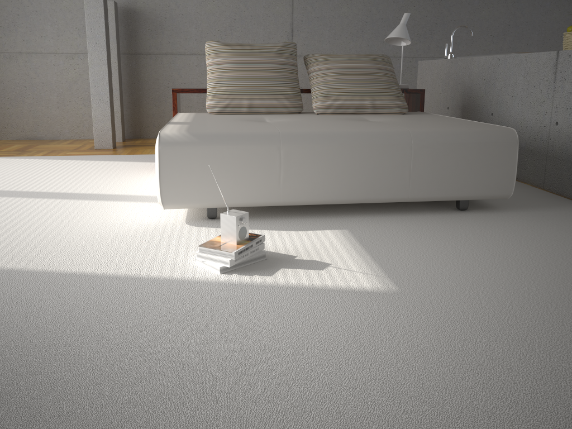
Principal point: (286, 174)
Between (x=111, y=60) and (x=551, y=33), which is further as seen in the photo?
(x=551, y=33)

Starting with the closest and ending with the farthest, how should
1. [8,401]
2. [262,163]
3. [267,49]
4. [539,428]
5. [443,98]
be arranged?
1. [539,428]
2. [8,401]
3. [262,163]
4. [267,49]
5. [443,98]

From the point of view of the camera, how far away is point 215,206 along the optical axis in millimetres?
2808

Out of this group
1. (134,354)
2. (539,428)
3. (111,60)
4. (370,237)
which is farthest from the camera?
(111,60)

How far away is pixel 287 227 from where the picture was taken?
2.74 meters

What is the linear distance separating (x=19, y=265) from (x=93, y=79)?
3686mm

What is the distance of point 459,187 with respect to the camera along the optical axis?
9.75 ft

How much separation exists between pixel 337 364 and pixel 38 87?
6.06m

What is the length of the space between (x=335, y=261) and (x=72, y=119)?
5221 millimetres

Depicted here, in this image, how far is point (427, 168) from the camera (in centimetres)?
292

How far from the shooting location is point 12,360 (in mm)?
1453

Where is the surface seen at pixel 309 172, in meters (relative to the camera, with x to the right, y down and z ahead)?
(0.14, -0.02, 2.82)

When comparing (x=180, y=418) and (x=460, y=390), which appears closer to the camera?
(x=180, y=418)

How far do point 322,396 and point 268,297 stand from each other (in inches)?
24.1

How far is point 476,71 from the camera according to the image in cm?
462

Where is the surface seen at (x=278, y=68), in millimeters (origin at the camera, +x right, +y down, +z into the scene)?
(-62, -878, 4070)

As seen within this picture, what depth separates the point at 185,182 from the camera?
2738 millimetres

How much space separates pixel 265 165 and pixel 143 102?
4179mm

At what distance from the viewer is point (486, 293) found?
1922 millimetres

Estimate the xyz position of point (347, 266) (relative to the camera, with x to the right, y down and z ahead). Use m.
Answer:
(0.27, 0.40, 2.19)

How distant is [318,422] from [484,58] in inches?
160

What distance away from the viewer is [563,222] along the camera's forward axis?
288 cm
